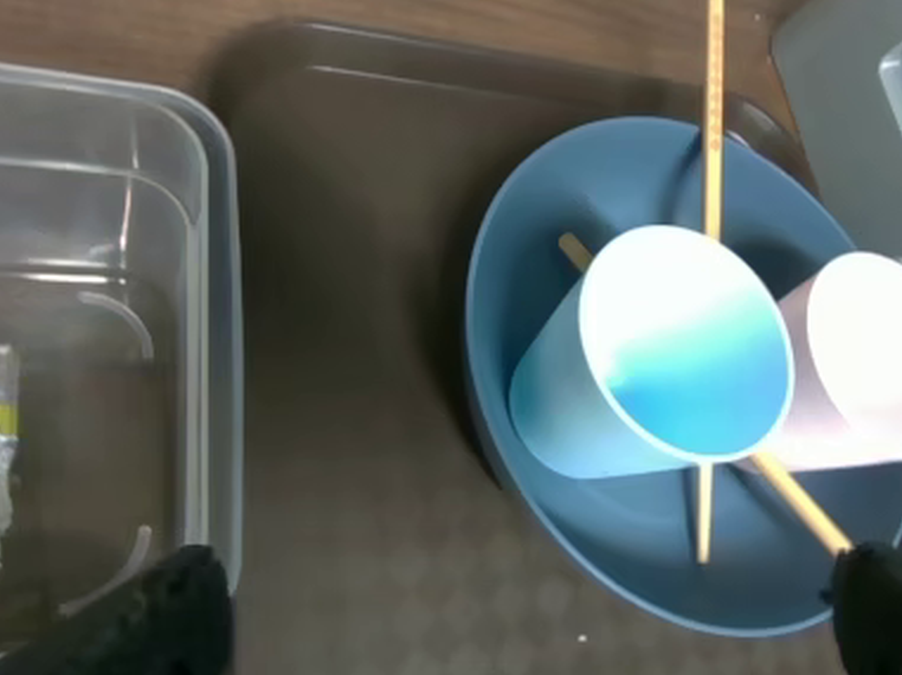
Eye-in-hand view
Query: Which way should the camera pan to bring the cup to the middle of the frame: right or left?
Options: left | right
Result: right
Query: If the cup were knocked straight sideways toward the closer of the photo's left and right edges, which edge would it head for, left or right?
Options: right | left
Result: right
